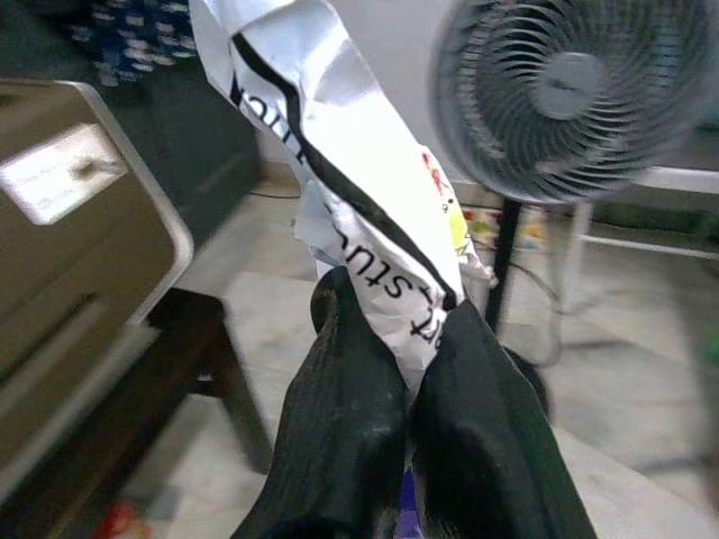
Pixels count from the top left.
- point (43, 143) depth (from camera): 14.4 in
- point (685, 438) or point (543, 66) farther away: point (685, 438)
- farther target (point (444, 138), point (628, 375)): point (628, 375)
